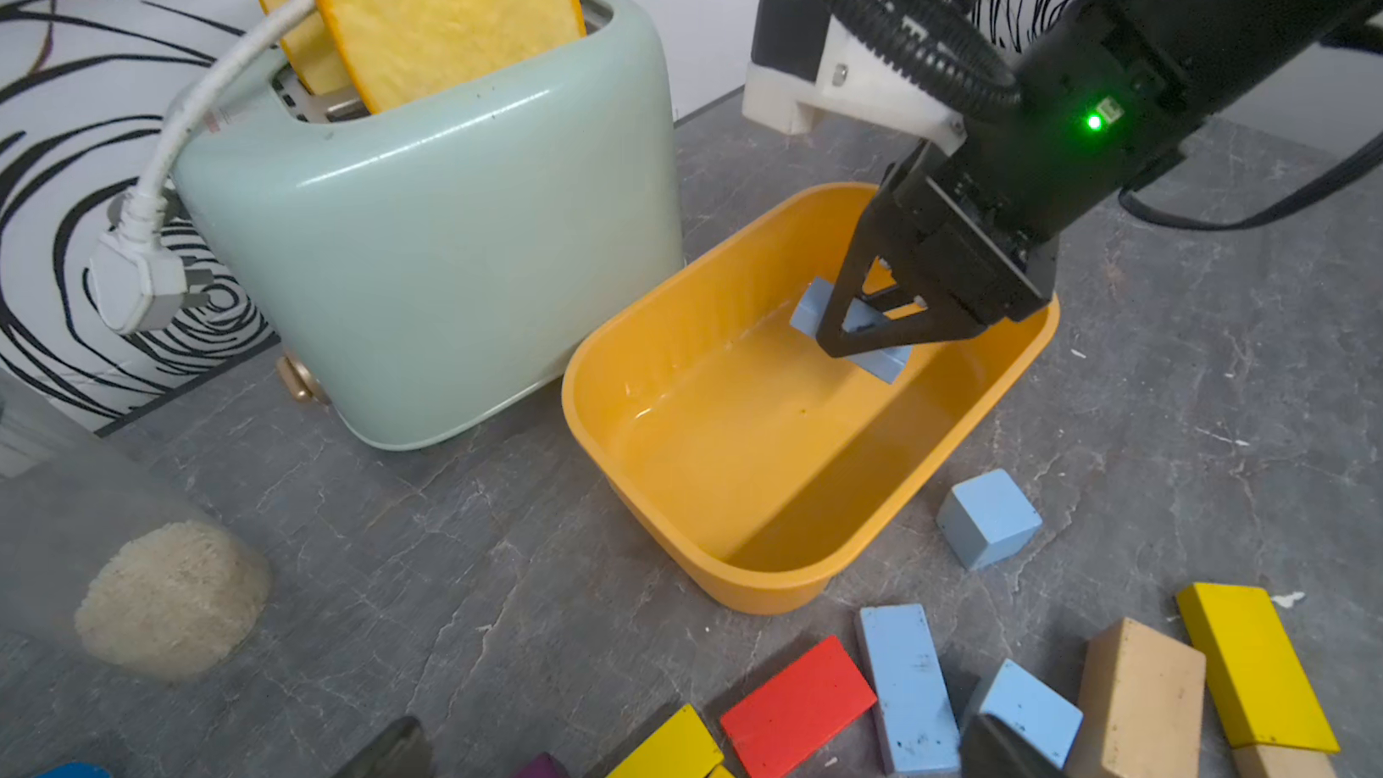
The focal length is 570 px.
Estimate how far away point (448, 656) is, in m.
0.27
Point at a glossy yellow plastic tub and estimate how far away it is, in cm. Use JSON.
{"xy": [763, 456], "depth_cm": 31.7}
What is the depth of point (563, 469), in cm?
32.2
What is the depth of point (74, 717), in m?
0.26
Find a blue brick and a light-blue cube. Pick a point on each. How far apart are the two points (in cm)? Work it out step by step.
Blue brick: at (916, 725), depth ≈ 22.7 cm
Light-blue cube: at (990, 519), depth ≈ 26.1 cm
Gap across the image ≈ 8.5 cm
Depth gap = 26.1 - 22.7 = 3.4 cm
Distance = √(gap across the image² + depth gap²) = √(8.5² + 3.4²) = 9.2 cm
